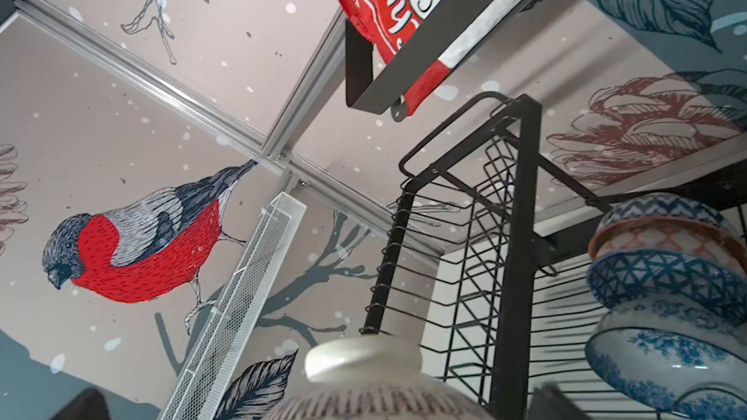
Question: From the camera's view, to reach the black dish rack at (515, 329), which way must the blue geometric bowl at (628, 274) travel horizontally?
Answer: Left.

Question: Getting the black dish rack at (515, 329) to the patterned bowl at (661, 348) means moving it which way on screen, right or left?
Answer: Right.

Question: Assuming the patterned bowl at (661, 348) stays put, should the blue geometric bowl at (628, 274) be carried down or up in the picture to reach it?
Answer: Down.

